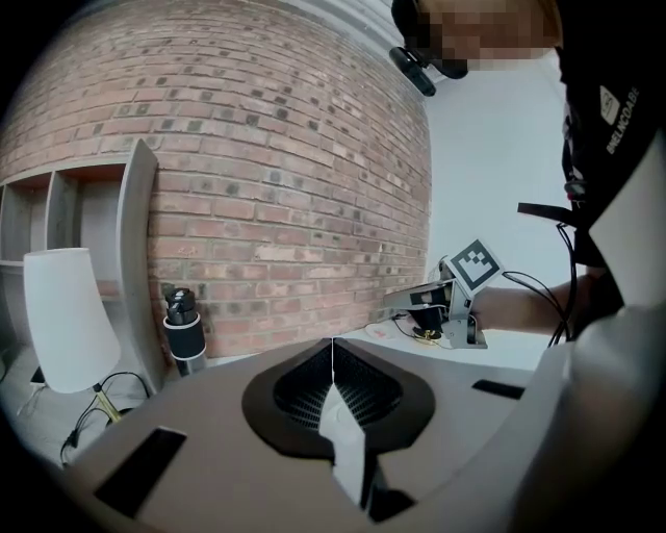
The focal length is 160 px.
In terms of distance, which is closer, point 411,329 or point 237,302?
point 237,302

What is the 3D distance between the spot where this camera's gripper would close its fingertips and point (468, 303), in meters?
0.184

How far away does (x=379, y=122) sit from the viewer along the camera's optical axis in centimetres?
61.5

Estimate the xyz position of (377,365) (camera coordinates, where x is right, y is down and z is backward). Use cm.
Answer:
(2.3, 5.1, -6.9)

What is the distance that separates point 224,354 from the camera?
0.408 meters

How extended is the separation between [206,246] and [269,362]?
1.403 ft

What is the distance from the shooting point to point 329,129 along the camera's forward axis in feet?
1.601

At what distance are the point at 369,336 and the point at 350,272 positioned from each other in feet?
1.036

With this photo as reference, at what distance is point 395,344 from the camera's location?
61.8 centimetres

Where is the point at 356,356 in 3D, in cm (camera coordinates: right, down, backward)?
(1.4, 5.2, -8.1)

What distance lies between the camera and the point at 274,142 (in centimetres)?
39.9

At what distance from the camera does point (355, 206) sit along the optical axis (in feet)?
1.986

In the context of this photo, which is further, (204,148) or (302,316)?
(302,316)

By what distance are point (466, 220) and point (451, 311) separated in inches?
39.96

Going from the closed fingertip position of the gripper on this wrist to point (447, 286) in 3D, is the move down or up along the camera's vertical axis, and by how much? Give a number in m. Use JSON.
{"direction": "up", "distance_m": 0.022}

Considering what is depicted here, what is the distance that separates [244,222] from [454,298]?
1.636 feet

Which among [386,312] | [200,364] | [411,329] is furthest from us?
[386,312]

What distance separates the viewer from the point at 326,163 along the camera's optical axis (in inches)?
19.97

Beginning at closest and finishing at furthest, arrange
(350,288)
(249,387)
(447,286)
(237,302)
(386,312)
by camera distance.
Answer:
(249,387), (447,286), (237,302), (350,288), (386,312)

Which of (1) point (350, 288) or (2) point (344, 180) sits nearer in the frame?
(2) point (344, 180)

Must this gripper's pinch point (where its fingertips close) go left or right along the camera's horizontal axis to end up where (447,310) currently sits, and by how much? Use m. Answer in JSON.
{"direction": "right", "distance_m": 0.159}

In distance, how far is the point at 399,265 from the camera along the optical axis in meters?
0.834

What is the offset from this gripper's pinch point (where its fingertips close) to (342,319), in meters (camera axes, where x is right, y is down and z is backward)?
(0.041, 0.185, -0.551)

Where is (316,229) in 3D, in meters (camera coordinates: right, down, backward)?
(-0.051, -0.120, -0.530)

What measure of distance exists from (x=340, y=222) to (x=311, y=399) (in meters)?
0.558

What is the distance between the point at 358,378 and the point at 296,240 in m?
0.461

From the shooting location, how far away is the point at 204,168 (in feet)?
1.029
